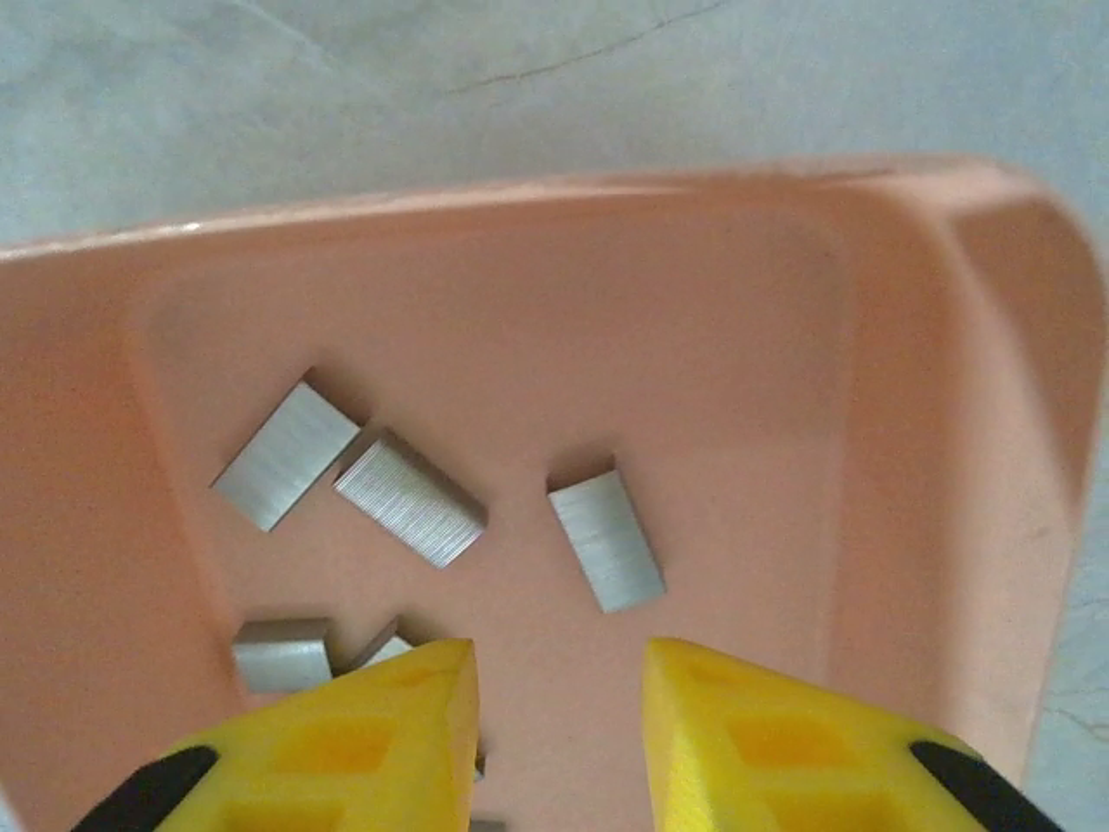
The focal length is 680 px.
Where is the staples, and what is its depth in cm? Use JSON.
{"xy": [413, 500], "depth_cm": 11.4}
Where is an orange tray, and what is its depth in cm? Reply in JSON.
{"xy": [927, 435], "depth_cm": 9.2}
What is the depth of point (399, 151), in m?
0.099
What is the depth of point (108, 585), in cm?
10.3
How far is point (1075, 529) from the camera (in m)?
0.073
